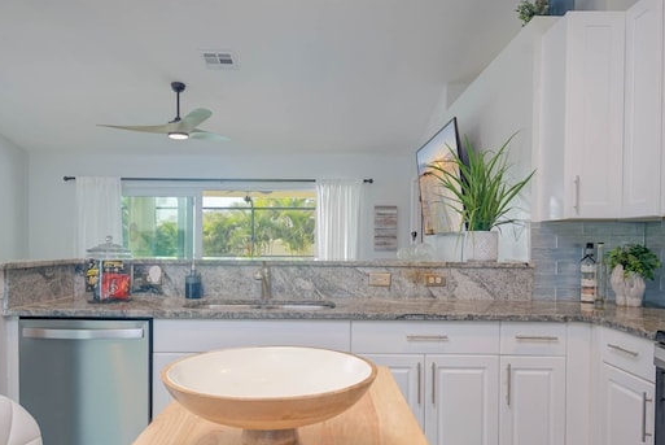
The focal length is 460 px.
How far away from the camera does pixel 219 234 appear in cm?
631

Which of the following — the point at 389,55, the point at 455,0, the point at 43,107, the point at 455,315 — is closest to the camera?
the point at 455,315

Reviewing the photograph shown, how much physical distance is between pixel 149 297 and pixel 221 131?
11.0ft

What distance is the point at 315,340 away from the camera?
2167 millimetres

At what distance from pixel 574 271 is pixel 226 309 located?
1.92 meters

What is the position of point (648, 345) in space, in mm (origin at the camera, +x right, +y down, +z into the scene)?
(1181, 461, 1736)

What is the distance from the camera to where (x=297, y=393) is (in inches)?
33.2

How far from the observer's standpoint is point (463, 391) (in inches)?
84.3

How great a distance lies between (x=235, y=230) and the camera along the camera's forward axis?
6.33 meters

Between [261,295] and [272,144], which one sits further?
[272,144]

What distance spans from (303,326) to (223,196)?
14.5 feet

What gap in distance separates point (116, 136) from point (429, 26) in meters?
4.01

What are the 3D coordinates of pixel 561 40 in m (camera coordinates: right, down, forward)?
(1.16, -0.92, 2.39)

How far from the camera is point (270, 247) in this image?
639 cm

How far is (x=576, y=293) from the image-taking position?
8.50 ft

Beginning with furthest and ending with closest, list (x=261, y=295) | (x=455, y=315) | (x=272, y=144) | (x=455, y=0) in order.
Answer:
(x=272, y=144) > (x=455, y=0) > (x=261, y=295) > (x=455, y=315)

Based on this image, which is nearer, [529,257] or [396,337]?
[396,337]

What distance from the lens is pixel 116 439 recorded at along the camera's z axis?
6.89 feet

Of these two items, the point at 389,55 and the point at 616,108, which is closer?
the point at 616,108

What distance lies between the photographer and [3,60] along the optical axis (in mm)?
4214

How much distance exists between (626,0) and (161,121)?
177 inches

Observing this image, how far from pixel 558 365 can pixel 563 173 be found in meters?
0.94

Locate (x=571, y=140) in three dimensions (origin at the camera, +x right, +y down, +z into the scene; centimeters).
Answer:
(119, -41, 234)
